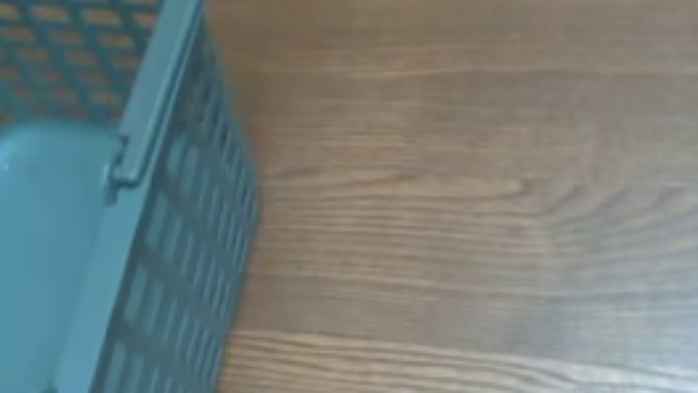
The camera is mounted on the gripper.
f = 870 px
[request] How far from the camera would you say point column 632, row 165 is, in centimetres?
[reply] 59.5 cm
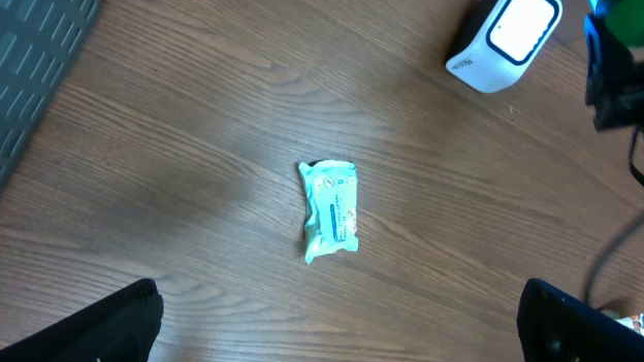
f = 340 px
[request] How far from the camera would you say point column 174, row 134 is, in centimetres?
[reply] 39.0 cm
